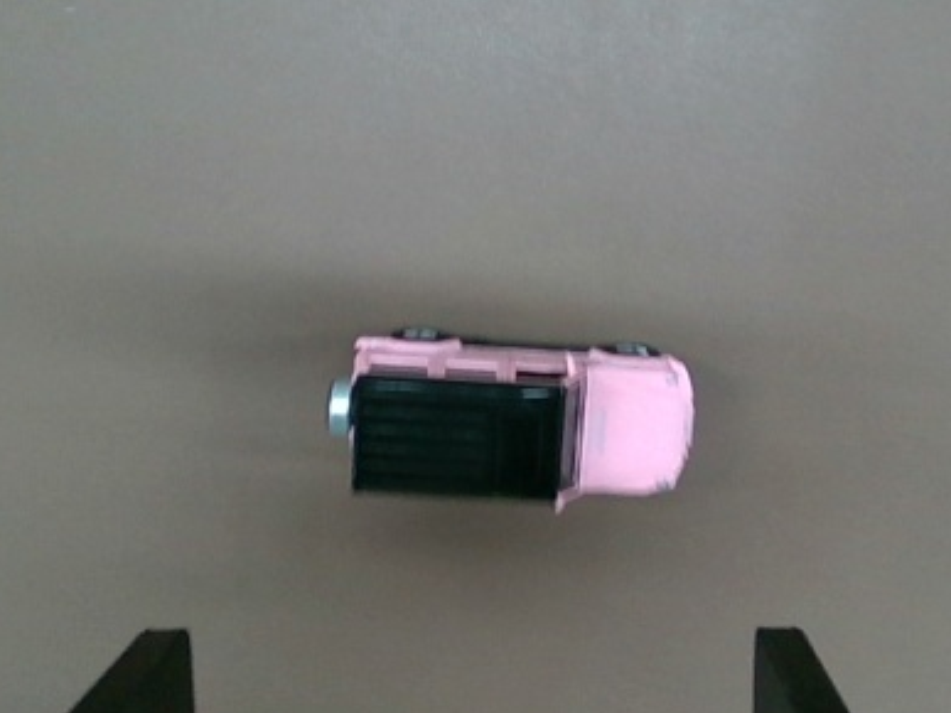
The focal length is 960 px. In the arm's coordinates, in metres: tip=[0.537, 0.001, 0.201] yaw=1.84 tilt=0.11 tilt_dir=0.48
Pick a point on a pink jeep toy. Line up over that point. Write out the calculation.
Pink jeep toy: pixel (443, 414)
Spot straight below the gripper: (495, 364)
Gap right in the image ≈ -0.018 m
Gap up in the image ≈ -0.013 m
Image right, in the arm's axes = (cos(yaw), sin(yaw)) = (cos(1.84), sin(1.84)) = (-0.266, 0.964)
Image up, in the arm's axes = (-sin(yaw), cos(yaw)) = (-0.964, -0.266)
Move = gap right × image right + gap up × image up = -0.018 × (-0.266, 0.964) + (-0.013) × (-0.964, -0.266) = (0.017, -0.014) m
Target = tip + move = (0.537, 0.001) + (0.017, -0.014) = (0.554, -0.013) m
Length of the move = √(0.017² + (-0.014)²) = 0.022 m
Lined up already (within 0.02 m)? 0.022 ≥ 0.02, so no
